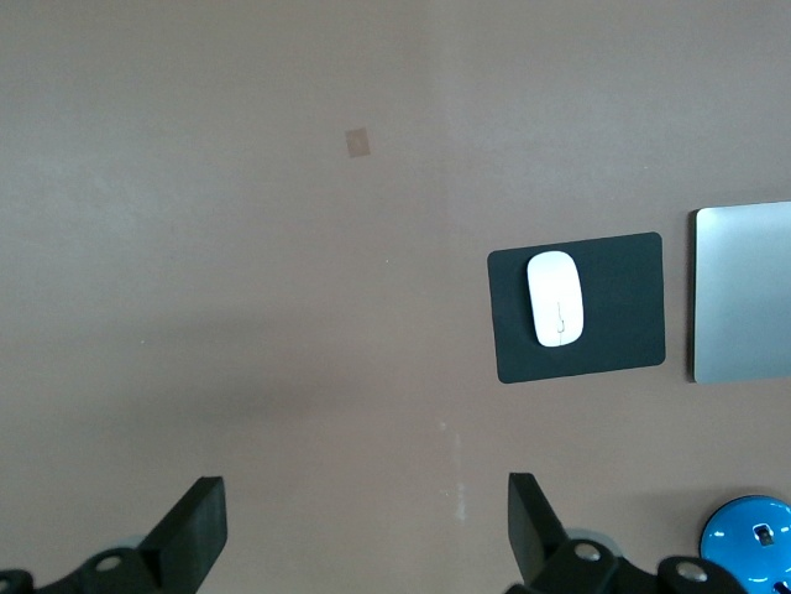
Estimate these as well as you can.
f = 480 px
In the end effector frame, what up/down move lines me up with the white mouse near [553, 279]?
1: 2 inches up 2: 2 inches down
=> 1
Please estimate how far the white mouse near [553, 279] lies ahead of the gripper tips along its pointing axis.
1: 23 inches 2: 11 inches 3: 7 inches 4: 15 inches
=> 4
From the jaws, how far left or right is the white mouse near [553, 279]?
1: 7 inches right 2: 7 inches left
=> 1
